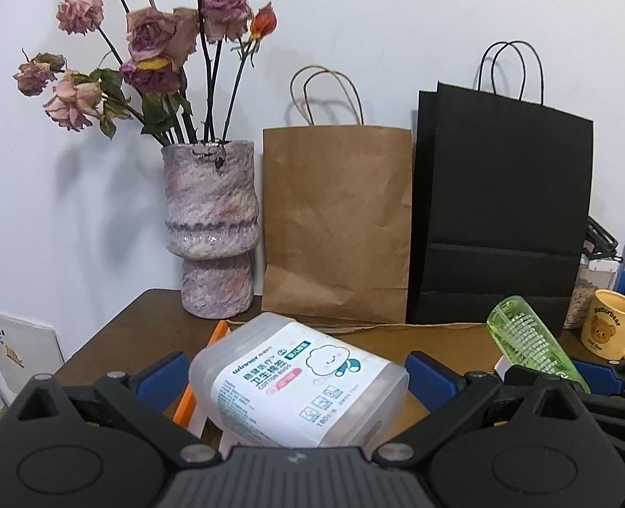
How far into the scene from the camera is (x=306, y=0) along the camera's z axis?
416 millimetres

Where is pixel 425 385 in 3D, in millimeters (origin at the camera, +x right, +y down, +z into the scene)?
(44, 51, 120)

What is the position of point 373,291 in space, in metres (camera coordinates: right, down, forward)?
(0.084, 0.050, 0.460)

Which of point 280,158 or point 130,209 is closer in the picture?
point 280,158

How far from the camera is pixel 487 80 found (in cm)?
43.3

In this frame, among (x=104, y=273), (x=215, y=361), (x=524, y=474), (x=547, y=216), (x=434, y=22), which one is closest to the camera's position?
(x=524, y=474)

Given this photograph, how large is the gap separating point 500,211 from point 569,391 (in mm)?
366

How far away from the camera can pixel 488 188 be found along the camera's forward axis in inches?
14.98

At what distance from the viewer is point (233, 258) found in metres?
0.454

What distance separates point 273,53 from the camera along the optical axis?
449mm

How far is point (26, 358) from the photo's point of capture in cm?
68.9

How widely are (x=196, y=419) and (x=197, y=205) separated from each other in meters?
0.268

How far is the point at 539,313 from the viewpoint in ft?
1.352

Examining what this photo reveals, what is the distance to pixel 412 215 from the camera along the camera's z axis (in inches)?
18.53

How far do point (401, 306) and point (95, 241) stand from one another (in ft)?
1.878

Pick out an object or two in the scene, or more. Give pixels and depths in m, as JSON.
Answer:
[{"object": "black paper bag", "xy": [501, 213], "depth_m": 0.386}, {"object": "orange cardboard box", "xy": [186, 405], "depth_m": 0.200}, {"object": "brown paper bag", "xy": [337, 222], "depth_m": 0.453}, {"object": "translucent cotton-swab box", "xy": [301, 386], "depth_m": 0.126}]

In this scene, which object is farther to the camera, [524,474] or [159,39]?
[159,39]

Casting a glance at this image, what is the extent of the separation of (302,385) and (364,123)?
0.431 m
